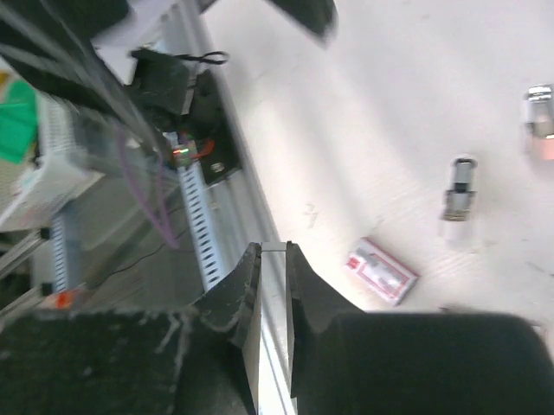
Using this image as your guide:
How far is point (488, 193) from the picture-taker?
31.7 cm

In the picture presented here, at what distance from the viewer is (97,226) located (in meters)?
0.65

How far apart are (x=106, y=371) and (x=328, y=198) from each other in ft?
1.25

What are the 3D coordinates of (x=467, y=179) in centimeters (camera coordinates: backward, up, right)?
(-31.6, 2.9, 17.8)

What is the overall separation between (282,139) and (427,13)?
8.80 inches

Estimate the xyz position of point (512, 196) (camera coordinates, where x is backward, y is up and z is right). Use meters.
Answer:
(-0.307, 0.012, 0.216)

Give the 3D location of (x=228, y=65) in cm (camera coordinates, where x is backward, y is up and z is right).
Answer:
(-53.8, 23.2, -8.1)

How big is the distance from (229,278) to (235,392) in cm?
4.3

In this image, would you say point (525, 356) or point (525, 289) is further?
point (525, 289)

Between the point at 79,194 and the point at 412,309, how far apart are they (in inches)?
26.02

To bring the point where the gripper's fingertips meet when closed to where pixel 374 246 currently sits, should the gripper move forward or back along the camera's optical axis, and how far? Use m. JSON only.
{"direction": "forward", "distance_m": 0.200}

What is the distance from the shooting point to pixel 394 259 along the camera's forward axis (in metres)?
0.34

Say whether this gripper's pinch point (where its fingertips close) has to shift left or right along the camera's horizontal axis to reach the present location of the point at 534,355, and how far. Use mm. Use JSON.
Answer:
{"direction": "right", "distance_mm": 26}

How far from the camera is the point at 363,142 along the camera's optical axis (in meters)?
0.39

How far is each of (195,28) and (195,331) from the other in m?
0.67

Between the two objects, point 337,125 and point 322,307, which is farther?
point 337,125

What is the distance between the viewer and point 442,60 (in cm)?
36.5

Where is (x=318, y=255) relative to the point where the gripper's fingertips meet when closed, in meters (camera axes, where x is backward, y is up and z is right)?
(-0.244, -0.035, 0.048)

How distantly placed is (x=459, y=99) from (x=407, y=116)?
0.05 m

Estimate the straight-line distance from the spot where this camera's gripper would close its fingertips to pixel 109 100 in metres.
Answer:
0.09

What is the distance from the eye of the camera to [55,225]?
27.74 inches

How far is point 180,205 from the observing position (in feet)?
1.77

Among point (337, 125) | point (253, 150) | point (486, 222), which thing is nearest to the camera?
point (486, 222)

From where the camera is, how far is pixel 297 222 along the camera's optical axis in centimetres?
41.6

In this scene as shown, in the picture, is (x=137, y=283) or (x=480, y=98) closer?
(x=480, y=98)

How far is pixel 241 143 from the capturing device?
491mm

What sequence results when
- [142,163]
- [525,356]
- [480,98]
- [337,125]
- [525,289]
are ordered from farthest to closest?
1. [142,163]
2. [337,125]
3. [480,98]
4. [525,289]
5. [525,356]
